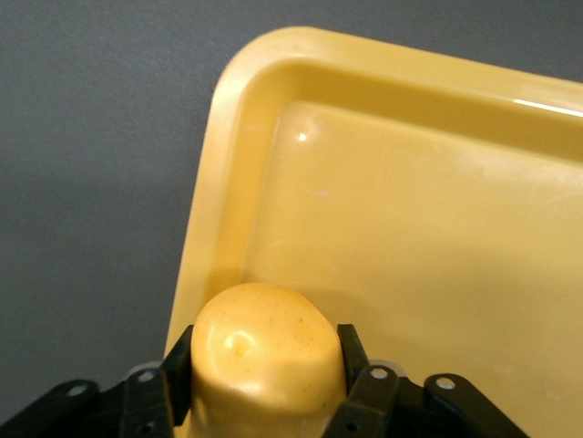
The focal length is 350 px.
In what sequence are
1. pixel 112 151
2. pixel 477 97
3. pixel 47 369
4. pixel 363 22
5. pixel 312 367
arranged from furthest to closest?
pixel 47 369 → pixel 112 151 → pixel 363 22 → pixel 477 97 → pixel 312 367

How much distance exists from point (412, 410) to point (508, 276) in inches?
4.17

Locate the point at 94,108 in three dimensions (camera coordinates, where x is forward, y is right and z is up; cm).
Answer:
(18.9, -10.8, 6.2)

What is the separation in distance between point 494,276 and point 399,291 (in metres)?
0.05

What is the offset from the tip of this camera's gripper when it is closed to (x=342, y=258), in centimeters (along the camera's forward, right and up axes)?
(1.7, 3.5, 4.4)

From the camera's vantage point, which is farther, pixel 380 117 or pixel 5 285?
pixel 5 285

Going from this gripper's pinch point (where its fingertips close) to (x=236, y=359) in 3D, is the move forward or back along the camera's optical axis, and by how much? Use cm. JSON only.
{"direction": "back", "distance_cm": 4.2}

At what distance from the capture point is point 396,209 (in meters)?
0.18

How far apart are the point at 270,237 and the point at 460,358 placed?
0.12m

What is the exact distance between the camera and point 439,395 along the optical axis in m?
0.10

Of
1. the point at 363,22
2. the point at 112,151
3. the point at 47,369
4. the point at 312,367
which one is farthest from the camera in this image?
the point at 47,369

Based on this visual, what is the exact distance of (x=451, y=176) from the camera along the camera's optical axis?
172 millimetres

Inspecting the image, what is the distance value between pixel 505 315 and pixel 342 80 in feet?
0.46

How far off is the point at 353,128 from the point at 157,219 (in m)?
0.12

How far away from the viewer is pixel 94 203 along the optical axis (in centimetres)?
19.6

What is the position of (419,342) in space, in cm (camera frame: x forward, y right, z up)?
(18.3, 6.5, -6.2)

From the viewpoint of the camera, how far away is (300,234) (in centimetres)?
18.2

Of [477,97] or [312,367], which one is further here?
[477,97]

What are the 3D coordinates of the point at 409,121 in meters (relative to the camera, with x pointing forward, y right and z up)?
(0.170, 0.056, 0.049)

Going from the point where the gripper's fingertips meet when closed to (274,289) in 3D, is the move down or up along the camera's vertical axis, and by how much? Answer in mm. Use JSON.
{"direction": "up", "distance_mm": 35}

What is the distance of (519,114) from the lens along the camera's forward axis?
0.15 metres

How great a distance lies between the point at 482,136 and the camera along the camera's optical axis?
0.546ft

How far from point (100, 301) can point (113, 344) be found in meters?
0.03

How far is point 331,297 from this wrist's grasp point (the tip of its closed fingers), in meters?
0.04

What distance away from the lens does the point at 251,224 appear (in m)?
0.18

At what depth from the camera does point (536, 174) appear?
169 millimetres

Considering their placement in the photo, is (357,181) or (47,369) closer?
(357,181)
